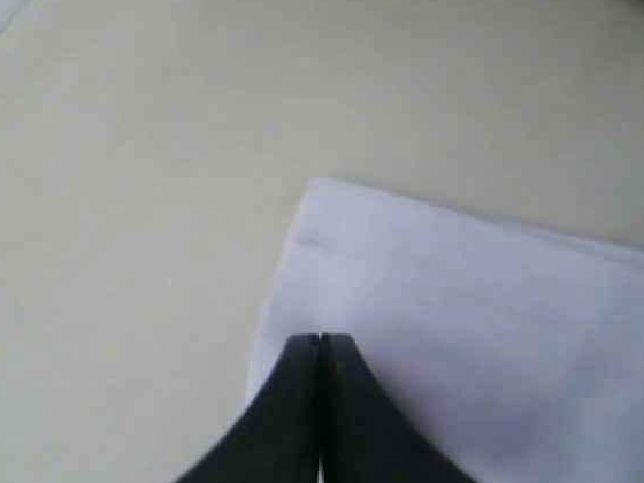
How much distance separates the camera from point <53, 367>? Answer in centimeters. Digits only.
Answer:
16.5
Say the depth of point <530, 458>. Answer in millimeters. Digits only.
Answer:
115
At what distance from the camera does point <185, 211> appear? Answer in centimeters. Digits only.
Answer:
16.6
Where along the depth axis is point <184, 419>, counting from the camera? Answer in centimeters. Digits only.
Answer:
14.4
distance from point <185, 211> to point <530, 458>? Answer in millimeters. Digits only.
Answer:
109
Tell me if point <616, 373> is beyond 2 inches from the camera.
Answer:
yes
